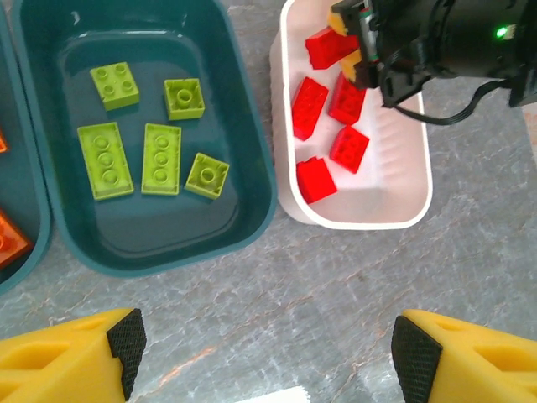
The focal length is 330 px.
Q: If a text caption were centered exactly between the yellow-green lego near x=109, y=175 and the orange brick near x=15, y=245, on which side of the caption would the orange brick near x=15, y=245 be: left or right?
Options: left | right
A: left
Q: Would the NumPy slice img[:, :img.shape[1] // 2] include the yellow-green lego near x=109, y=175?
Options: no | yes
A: yes
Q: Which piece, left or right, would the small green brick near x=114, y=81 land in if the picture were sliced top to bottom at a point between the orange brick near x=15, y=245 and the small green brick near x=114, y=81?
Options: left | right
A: right
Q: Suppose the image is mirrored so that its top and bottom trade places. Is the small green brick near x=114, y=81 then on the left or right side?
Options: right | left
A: left
